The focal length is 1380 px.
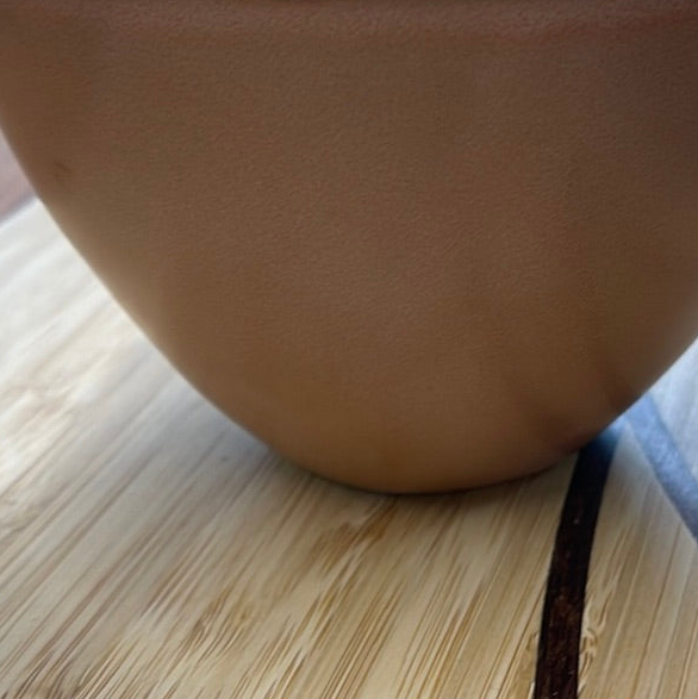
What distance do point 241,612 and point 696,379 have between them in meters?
0.15

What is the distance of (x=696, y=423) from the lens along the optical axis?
36 centimetres

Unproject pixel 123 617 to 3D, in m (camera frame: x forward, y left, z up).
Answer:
(0.30, 0.05, -0.06)

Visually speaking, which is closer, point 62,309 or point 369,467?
point 369,467

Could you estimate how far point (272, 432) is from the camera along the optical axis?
0.32m

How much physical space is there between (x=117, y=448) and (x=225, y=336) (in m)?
0.08

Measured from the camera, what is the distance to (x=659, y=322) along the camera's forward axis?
288 mm

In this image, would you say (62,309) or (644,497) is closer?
(644,497)

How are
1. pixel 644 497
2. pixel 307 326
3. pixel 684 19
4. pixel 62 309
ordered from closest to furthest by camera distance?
pixel 684 19 < pixel 307 326 < pixel 644 497 < pixel 62 309

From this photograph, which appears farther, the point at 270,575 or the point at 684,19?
the point at 270,575

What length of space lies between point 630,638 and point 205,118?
0.46 feet

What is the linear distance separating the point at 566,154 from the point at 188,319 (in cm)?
9

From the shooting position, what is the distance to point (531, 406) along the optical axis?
30cm

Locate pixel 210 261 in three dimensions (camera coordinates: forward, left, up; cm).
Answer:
(27, 3, 2)

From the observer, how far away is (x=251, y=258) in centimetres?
26

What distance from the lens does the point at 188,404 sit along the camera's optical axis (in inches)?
14.9

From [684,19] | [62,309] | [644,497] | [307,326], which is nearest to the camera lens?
[684,19]

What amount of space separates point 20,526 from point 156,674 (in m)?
0.06

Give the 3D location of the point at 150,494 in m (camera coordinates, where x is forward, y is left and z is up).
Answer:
(0.34, 0.05, -0.04)

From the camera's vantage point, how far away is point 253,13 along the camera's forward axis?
0.22 metres

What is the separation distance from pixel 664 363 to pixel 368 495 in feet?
0.26

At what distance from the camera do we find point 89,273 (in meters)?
0.44

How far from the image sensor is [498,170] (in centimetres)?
24
